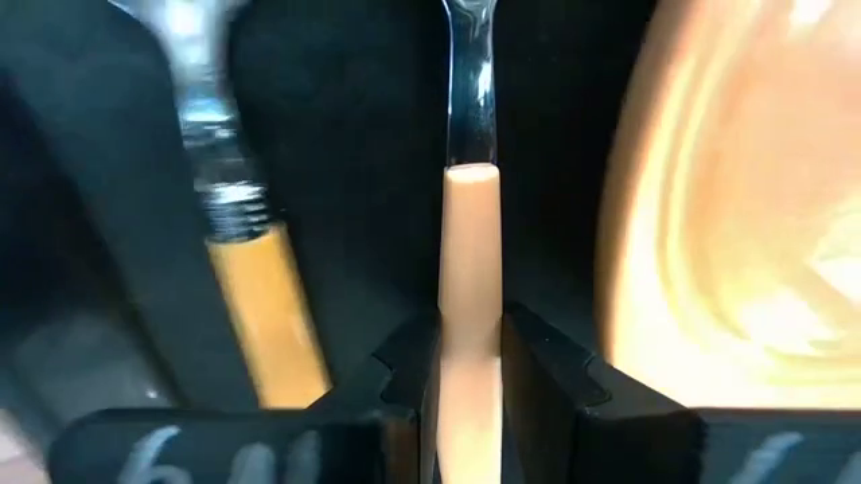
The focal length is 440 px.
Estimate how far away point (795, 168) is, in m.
0.100
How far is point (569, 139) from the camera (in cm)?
9.3
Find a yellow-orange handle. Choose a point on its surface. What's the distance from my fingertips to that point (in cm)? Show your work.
Where the fingertips would meet: at (474, 322), depth ≈ 11.0 cm
Yellow-orange handle: at (256, 264), depth ≈ 9.0 cm
Forward = object depth − fingertip depth = 9.0 − 11.0 = -2.0 cm
Right of the fingertips ≈ -4.7 cm
Down from the fingertips ≈ -1.5 cm
Straight-line distance = √(forward² + right² + down²) = √((-2.0)² + (-4.7)² + (-1.5)²) = 5.3 cm
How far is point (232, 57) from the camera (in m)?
0.076
